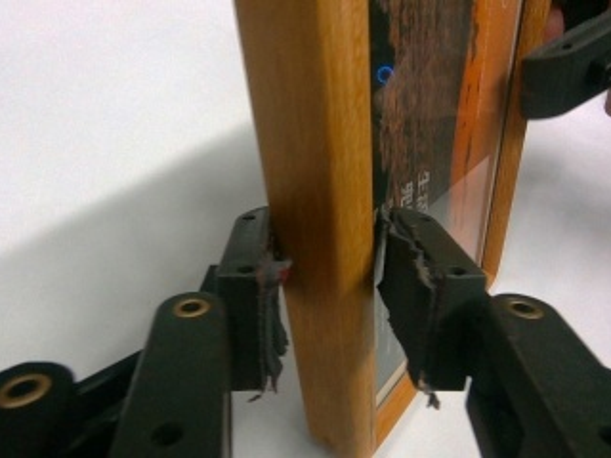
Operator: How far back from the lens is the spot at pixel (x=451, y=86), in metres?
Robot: About 0.110 metres from the camera.
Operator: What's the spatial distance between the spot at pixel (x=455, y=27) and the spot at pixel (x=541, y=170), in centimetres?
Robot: Looks like 23.3 centimetres.
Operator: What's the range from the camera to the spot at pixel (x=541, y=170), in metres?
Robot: About 0.294 metres.
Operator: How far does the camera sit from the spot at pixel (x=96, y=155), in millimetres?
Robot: Around 204 millimetres.
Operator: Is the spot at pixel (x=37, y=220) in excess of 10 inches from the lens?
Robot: No
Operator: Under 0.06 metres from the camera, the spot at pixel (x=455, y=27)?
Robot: No
